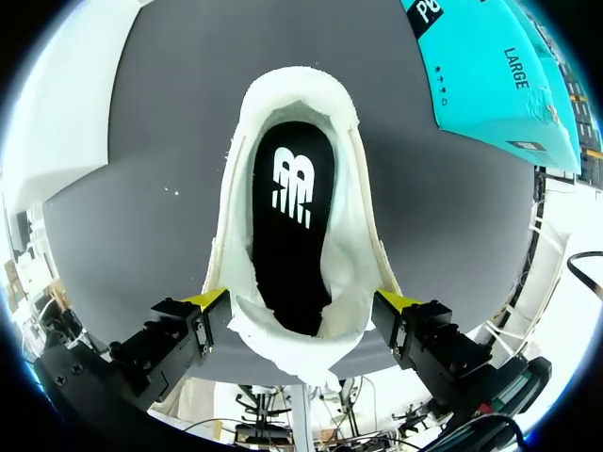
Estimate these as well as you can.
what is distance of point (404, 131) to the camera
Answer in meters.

0.175 m.

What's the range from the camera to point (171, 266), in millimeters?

197 mm.

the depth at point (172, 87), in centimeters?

14.4 cm.

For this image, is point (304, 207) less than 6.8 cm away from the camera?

No.

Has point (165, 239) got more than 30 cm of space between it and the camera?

No.

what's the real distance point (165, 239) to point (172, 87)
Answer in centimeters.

17.3 cm.

